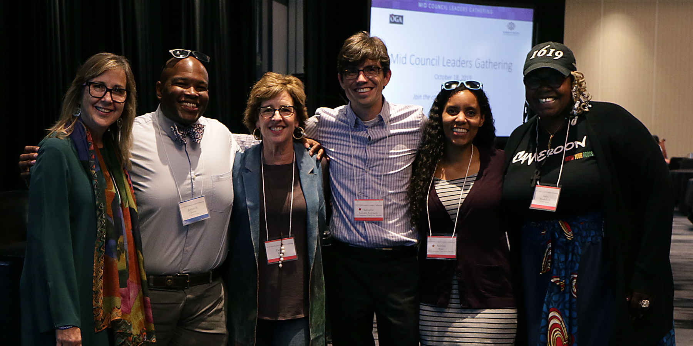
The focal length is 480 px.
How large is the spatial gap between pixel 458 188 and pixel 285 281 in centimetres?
84

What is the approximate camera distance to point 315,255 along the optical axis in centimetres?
204

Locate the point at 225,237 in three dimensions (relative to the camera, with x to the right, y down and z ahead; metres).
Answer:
(-0.52, 0.28, 2.07)

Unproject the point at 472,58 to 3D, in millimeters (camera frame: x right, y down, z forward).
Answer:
(1323, -1198, 5062)

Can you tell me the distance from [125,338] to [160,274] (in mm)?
274

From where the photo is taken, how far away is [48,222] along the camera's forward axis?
5.06 ft

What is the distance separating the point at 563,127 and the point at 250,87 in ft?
8.82

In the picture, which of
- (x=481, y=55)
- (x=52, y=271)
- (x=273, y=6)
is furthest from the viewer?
(x=481, y=55)

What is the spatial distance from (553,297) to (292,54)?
3266 millimetres

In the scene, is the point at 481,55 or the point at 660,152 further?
the point at 481,55

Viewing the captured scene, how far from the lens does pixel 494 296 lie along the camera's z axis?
203cm

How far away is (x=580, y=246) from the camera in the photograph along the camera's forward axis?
1958 mm

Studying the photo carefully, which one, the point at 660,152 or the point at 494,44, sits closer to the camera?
the point at 660,152

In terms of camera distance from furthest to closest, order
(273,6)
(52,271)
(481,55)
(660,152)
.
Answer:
(481,55) → (273,6) → (660,152) → (52,271)

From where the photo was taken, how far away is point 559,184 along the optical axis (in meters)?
1.98

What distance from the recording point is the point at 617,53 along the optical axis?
33.3 feet

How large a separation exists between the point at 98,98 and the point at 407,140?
1.32 meters

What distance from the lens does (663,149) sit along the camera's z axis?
29.9ft

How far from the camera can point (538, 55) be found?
6.67 ft

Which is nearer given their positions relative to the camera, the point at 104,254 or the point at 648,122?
the point at 104,254

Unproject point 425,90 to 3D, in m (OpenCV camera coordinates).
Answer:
(0.81, -0.84, 4.94)

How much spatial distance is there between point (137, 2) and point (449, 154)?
8.81 feet

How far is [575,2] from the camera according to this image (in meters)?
10.1
